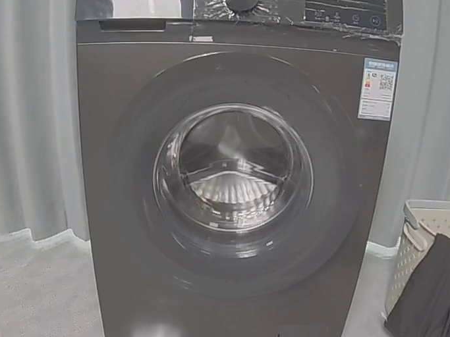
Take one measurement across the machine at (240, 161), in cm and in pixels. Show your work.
Physical span: about 58.9 cm
Edge pixels: (82, 155), (382, 167)
Span in the image = sqrt((382 - 82)^2 + (167 - 155)^2) = 300 px
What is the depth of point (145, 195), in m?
0.667
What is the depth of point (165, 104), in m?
0.616
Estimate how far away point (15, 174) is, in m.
1.246
